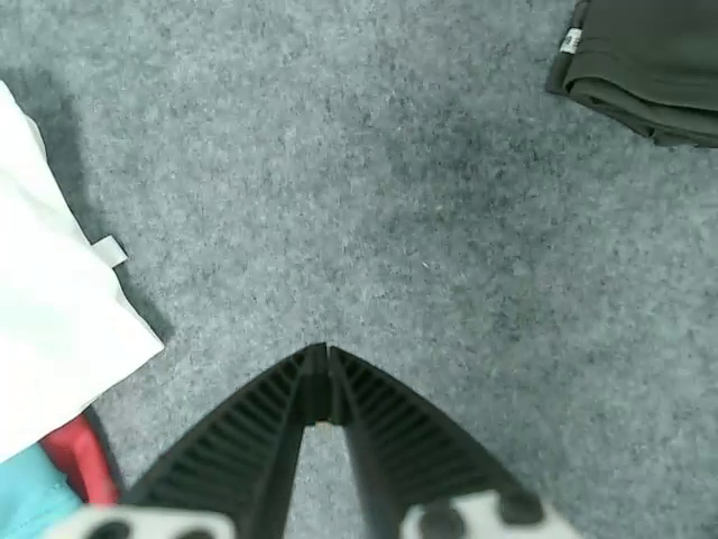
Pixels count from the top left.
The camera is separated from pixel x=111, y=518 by 2.8 inches.
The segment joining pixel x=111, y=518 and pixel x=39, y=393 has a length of 6.9 inches.
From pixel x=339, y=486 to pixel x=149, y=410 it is 3.9 inches.
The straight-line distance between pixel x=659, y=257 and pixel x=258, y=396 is 8.4 inches.
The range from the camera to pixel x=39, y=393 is 8.5 inches.
